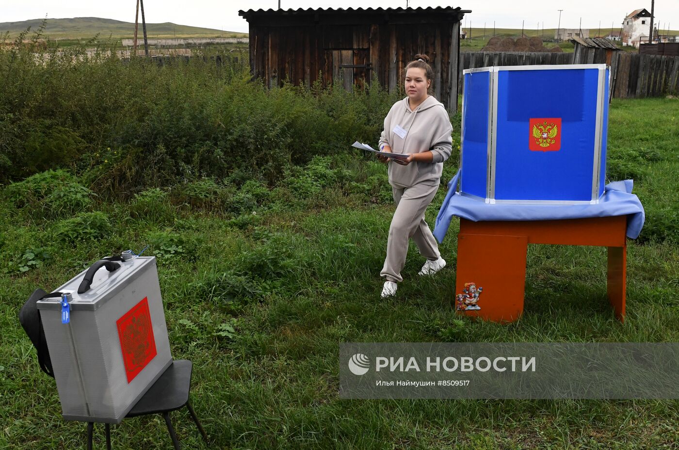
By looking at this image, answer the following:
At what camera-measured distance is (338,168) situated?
28.6ft

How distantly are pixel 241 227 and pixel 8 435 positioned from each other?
387cm

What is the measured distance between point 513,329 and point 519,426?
1.02m

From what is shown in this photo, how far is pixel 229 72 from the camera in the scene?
1131 centimetres

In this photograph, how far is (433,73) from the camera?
527 inches

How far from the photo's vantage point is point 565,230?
407 centimetres

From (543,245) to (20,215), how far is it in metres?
5.91

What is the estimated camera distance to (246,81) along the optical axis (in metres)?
10.3

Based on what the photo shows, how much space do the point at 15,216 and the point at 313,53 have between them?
26.4 ft

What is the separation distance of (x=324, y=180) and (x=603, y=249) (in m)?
3.93

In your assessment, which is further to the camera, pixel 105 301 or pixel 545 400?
pixel 545 400

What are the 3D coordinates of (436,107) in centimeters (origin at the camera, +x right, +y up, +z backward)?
(78, 95, -465)

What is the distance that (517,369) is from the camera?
3641mm

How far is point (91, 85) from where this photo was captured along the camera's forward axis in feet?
27.5

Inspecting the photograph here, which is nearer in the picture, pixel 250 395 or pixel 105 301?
pixel 105 301

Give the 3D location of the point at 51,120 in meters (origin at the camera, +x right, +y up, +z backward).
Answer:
(-3.91, 1.41, -7.81)

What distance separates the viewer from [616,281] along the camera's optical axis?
171 inches

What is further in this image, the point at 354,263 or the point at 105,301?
the point at 354,263

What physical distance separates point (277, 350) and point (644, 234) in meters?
4.36

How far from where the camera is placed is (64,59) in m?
8.66

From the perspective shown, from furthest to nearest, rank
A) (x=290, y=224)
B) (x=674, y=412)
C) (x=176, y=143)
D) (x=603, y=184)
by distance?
(x=176, y=143)
(x=290, y=224)
(x=603, y=184)
(x=674, y=412)

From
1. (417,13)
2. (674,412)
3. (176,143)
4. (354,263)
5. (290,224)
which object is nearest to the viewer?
(674,412)

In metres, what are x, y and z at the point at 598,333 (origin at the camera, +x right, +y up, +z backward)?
(1.83, -0.77, -4.07)
